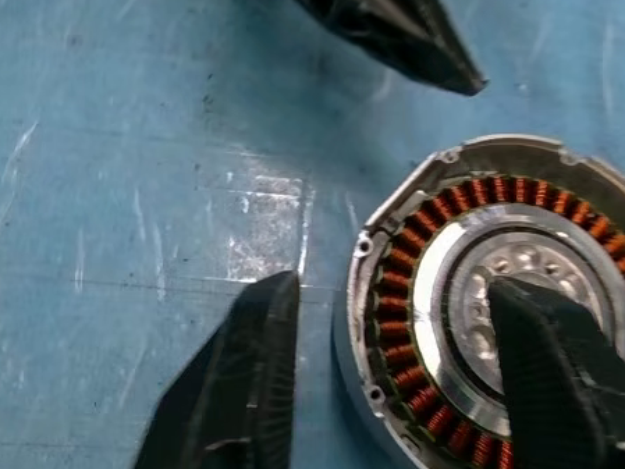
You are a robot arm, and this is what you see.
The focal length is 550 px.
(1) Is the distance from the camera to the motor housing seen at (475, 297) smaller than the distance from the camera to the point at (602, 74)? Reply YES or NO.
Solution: YES.
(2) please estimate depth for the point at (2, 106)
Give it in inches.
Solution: 6.6
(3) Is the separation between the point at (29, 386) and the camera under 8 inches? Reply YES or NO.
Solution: YES.
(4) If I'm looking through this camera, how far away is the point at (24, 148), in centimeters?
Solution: 16.4
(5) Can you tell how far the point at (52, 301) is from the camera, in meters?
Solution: 0.150
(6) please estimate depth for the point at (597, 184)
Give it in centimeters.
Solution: 14.7
